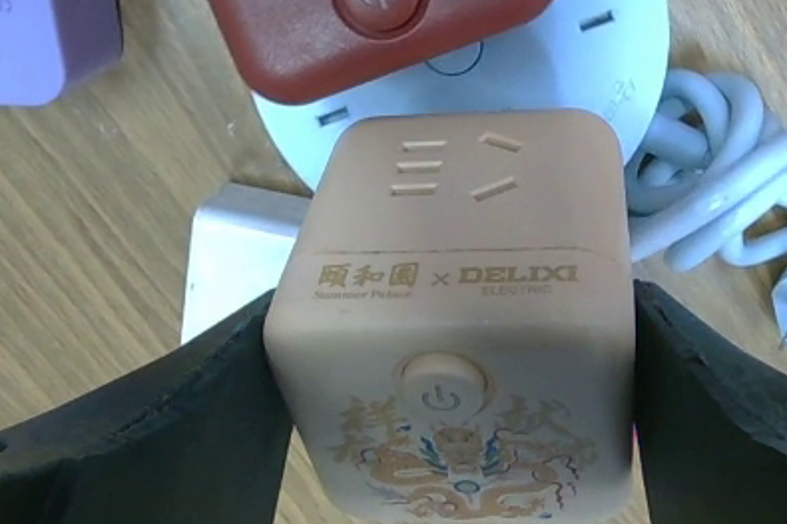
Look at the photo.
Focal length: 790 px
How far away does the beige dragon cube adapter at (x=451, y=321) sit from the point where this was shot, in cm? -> About 11.2cm
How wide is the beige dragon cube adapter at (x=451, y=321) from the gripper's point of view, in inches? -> About 2.1in
